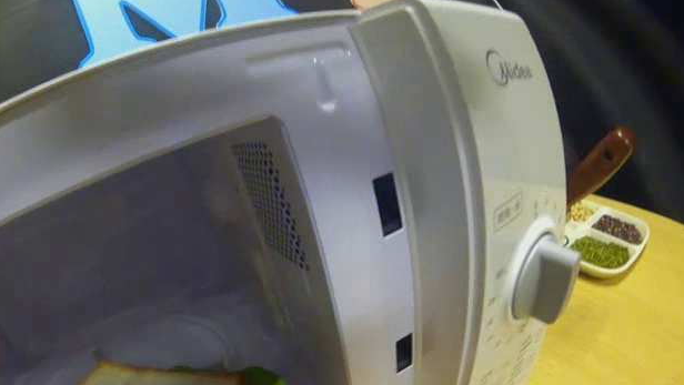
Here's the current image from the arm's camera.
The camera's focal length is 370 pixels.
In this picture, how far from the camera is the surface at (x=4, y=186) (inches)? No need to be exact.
Looks like 2 inches.
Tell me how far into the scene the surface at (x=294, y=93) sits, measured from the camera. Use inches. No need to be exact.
4 inches from the camera.
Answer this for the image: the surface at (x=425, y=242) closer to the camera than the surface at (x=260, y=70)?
no
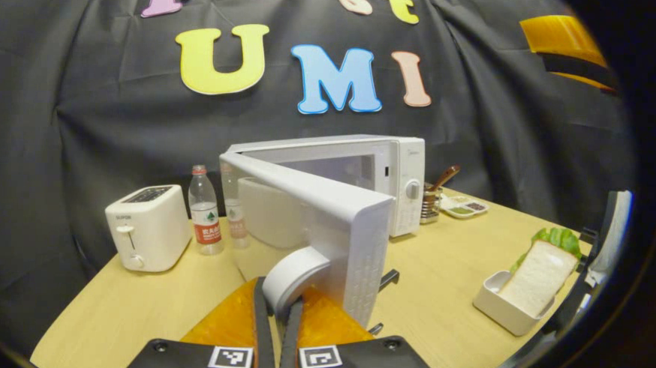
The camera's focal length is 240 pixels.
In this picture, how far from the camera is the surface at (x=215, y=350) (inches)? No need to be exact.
Looks like 2 inches.
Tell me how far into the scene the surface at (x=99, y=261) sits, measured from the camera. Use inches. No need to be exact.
23 inches from the camera.
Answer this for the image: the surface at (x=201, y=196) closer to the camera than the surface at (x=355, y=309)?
no
